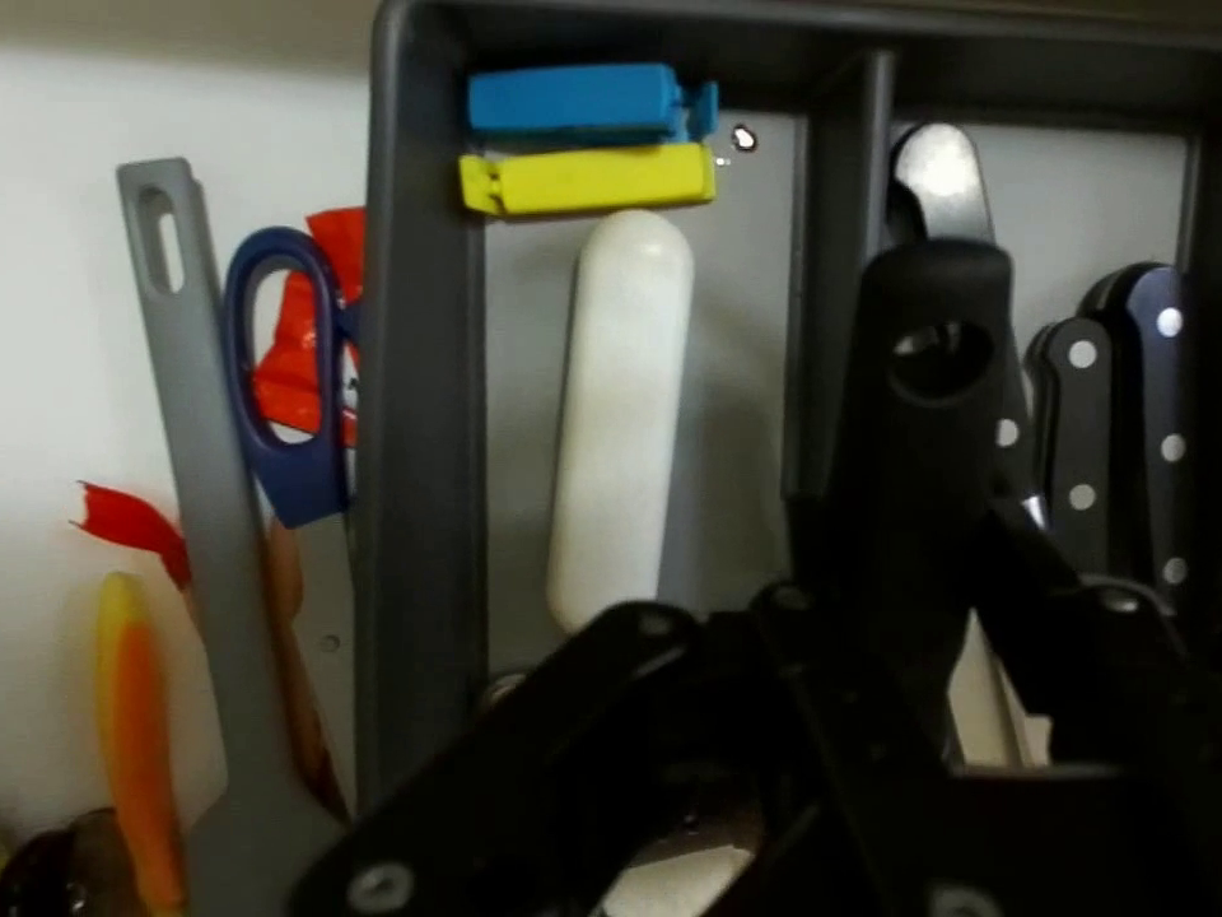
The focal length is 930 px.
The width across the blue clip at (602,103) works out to 0.02 m.
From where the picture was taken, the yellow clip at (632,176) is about 0.24 m away.
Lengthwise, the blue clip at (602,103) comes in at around 0.06 m.
